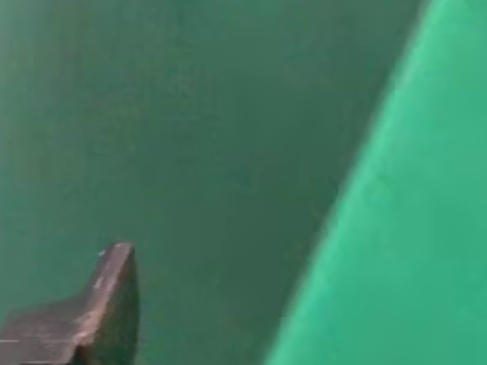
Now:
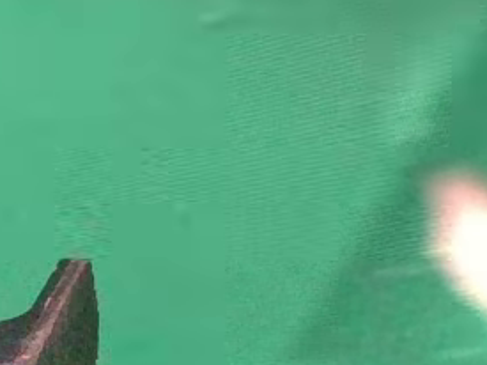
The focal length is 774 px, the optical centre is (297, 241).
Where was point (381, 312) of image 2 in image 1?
out of view
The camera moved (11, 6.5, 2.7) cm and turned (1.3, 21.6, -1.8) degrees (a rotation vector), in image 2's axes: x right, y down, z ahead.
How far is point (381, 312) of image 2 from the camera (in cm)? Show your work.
Same point in image 1: out of view, so can't triangulate
Depth by eye: about 22.4 cm
